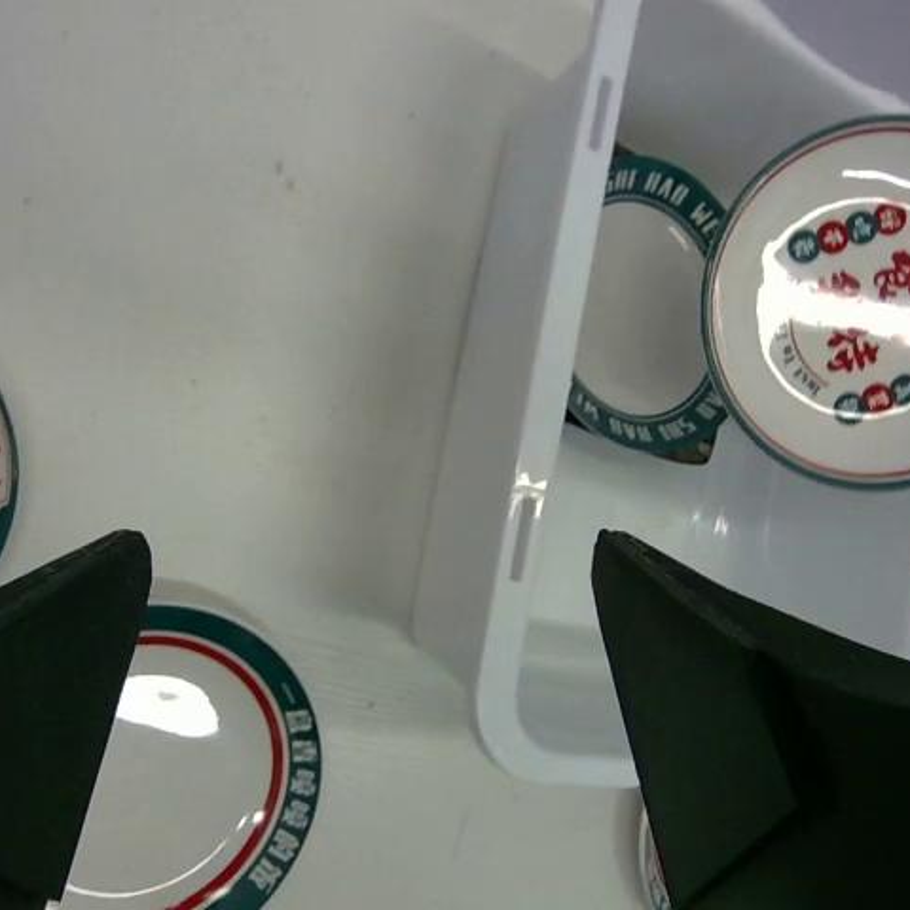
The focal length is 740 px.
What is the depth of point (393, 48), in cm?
45.8
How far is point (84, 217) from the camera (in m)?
0.385
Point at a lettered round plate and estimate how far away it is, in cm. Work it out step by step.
Pixel: (854, 275)
Endpoints: (851, 122), (851, 486)
Size in the image = 486 − 122 = 364 px
Real size ≈ 19.3 cm
Distance from the camera = focal length × real size / size in the image = 740 × 19.3 / 364 = 39.2 cm
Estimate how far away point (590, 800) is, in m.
0.522
